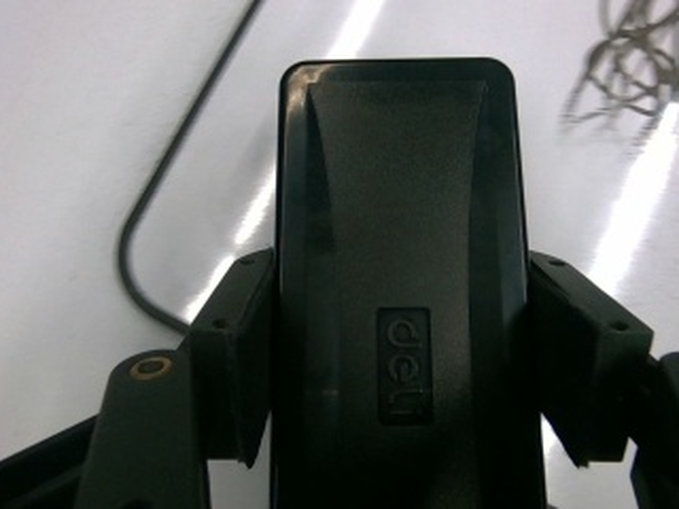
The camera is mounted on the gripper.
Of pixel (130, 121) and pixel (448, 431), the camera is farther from pixel (130, 121).
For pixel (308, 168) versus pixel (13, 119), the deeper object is pixel (13, 119).
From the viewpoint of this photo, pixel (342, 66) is 88 millimetres away.
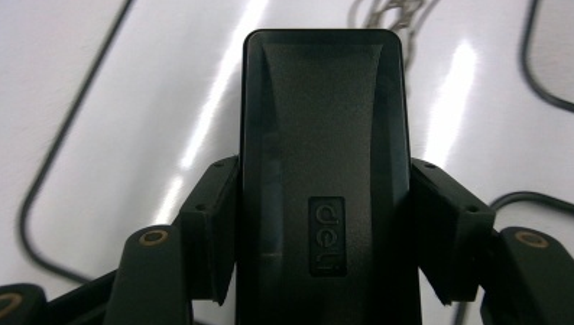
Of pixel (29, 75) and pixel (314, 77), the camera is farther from pixel (29, 75).
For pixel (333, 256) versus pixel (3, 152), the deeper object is pixel (3, 152).
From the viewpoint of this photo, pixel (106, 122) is 124 millimetres away.
